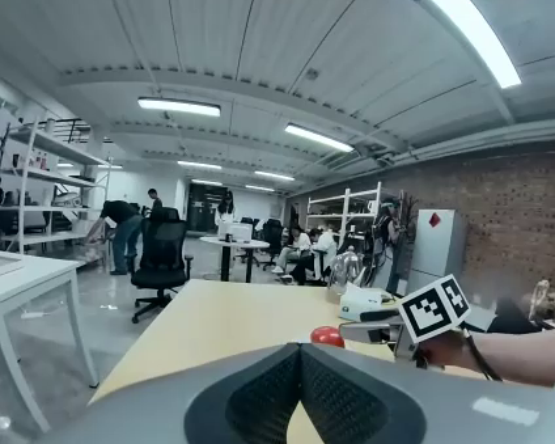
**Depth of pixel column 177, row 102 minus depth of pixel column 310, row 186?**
-291 centimetres

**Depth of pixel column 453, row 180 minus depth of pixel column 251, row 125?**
-131 centimetres

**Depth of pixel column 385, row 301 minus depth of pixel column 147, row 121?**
-277 centimetres

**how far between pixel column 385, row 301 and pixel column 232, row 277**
287 centimetres

